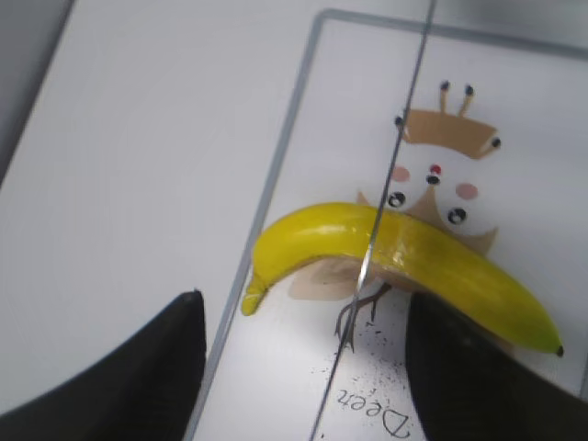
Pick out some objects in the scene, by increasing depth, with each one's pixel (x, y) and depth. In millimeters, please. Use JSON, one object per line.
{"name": "yellow banana", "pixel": [409, 251], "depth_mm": 259}
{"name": "white deer placemat", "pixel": [493, 155], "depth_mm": 290}

